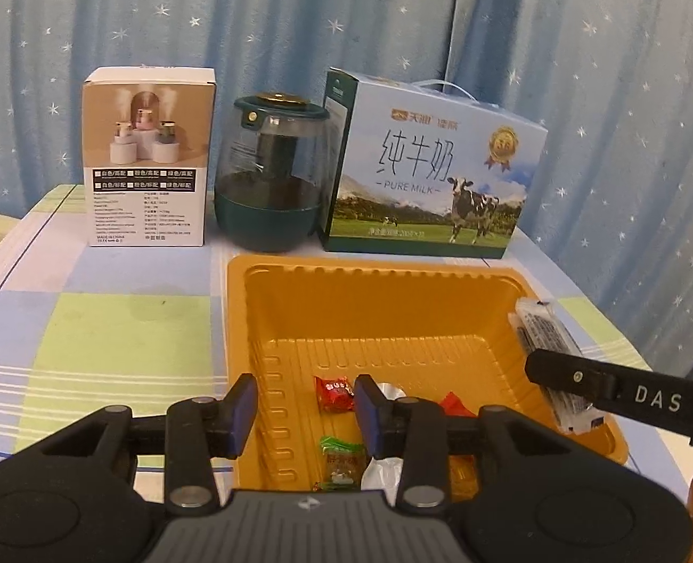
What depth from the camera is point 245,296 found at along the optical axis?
10.20 inches

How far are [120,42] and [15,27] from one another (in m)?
0.35

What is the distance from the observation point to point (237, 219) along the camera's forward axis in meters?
0.41

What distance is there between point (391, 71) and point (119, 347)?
20.07 inches

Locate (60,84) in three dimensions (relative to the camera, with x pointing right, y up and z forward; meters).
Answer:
(-0.574, 0.412, 0.587)

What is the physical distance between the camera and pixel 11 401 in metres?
0.20

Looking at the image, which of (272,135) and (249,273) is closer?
(249,273)

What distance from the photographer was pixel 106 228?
37.1 centimetres

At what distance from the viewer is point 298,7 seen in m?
0.56

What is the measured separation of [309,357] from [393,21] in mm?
495

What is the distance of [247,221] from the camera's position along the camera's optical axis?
1.340ft

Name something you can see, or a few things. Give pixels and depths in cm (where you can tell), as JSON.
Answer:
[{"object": "white wrapper", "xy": [385, 474], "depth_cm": 21.5}, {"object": "green-wrapped candy", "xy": [342, 463], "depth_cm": 23.6}, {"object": "packet", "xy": [548, 329], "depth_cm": 21.4}, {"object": "dark green glass jar", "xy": [273, 173]}, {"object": "red candy", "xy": [334, 391], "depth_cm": 27.0}, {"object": "blue milk carton box", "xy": [430, 184], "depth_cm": 45.8}]

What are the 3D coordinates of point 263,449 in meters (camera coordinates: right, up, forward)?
(-0.049, -0.103, 0.226)

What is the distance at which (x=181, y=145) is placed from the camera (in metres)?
0.35

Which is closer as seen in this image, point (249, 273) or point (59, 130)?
point (249, 273)

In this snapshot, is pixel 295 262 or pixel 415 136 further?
pixel 415 136

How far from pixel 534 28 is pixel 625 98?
10.02 inches

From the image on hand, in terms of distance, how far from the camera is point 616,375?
132 mm
